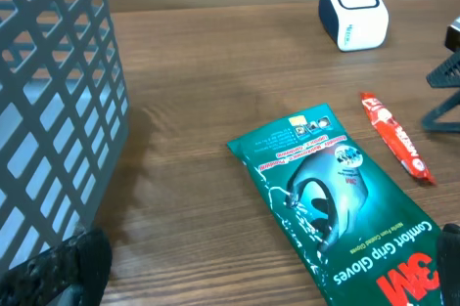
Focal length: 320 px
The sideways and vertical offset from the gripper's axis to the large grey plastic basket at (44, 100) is 0.141 m left and 0.004 m up.
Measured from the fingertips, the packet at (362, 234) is 0.215 m away.
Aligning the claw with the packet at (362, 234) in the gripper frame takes 0.079 m right and 0.138 m down.
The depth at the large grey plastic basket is 0.193 m.
